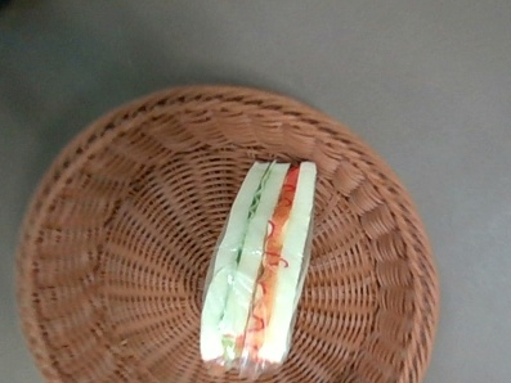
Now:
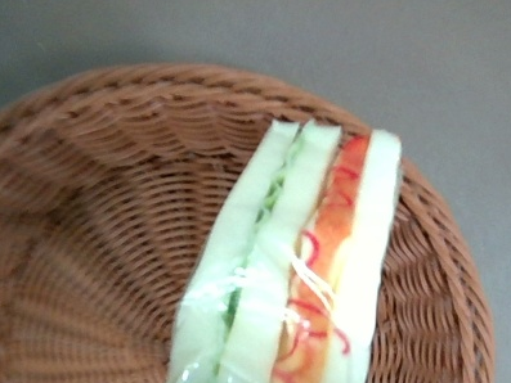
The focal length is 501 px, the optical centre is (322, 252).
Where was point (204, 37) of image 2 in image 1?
[245, 59]
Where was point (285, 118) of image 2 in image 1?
[298, 127]
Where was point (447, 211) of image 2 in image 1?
[409, 199]
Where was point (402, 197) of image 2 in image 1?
[376, 186]
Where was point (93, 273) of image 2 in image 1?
[160, 227]
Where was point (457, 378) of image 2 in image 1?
[412, 319]
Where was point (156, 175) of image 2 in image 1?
[206, 159]
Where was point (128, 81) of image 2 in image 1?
[191, 97]
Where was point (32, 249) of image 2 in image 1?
[119, 208]
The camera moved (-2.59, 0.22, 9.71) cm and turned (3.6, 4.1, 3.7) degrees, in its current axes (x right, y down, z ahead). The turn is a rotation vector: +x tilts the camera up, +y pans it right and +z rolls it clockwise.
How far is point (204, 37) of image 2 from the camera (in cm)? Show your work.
Match in image 1: (245, 59)
Lens distortion: small
With the camera's turn undone = (245, 59) rotated by (-3.6, -4.1, -3.7) degrees = (199, 98)
Shift in y = 98 - 37 = 61 px
Pixels from centre = 98 - 252 = -154 px
Depth = (focal length * move down - pixels from centre * move ahead) / shift = (501 * 0.22 - (-154) * 9.71) / 61 = (110.22 - (-1495.34)) / 61 = 1605.56 / 61 = 26.3 cm
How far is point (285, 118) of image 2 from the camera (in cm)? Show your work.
Match in image 1: (298, 127)
Lens distortion: small
With the camera's turn undone = (298, 127) rotated by (-3.6, -4.1, -3.7) degrees = (255, 162)
Shift in y = 162 - 118 = 44 px
Pixels from centre = 162 - 252 = -90 px
Depth = (focal length * move down - pixels from centre * move ahead) / shift = (501 * 0.22 - (-90) * 9.71) / 44 = (110.22 - (-873.9)) / 44 = 984.12 / 44 = 22.4 cm
